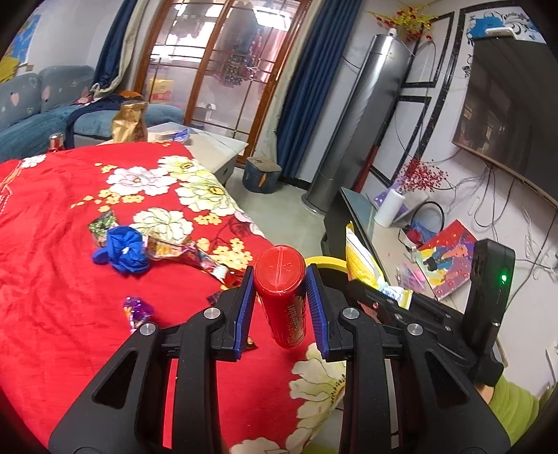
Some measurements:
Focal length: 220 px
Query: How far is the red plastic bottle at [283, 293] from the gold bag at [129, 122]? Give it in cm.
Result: 103.3 cm
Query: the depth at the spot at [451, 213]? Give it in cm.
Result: 80.2 cm
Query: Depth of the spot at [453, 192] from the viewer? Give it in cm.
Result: 80.3 cm
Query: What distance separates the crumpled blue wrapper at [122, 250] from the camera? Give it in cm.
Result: 22.9 cm
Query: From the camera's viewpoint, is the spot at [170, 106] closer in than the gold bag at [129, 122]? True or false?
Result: false
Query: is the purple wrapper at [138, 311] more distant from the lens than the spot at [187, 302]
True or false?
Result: false
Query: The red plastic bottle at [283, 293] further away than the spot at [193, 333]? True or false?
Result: true
